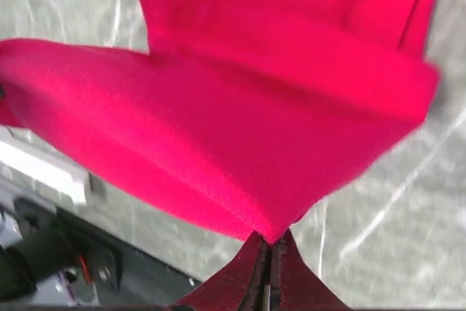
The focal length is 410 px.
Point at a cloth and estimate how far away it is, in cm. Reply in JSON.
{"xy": [283, 73], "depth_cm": 27.8}
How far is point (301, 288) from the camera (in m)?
0.088
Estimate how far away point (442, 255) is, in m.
0.289
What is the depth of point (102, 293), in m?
0.539
